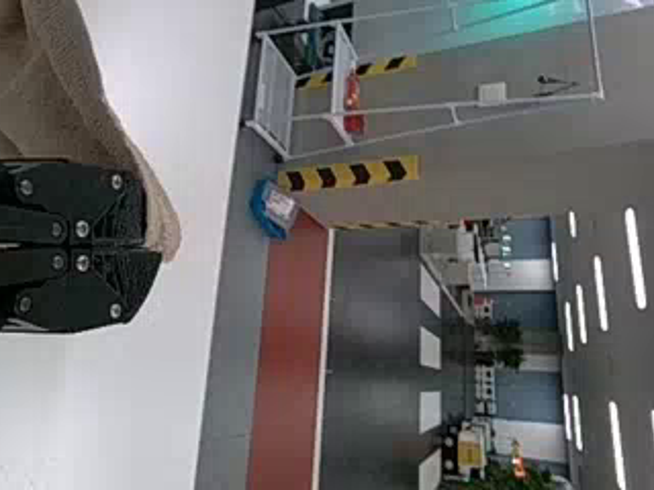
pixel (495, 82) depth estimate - 2.2 meters.
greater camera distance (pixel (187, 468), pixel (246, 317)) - Pixel (246, 317).
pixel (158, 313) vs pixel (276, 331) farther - Pixel (276, 331).
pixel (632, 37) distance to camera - 2.0 meters.
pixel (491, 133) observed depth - 2.1 meters.
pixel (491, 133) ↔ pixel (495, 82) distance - 0.3 meters.
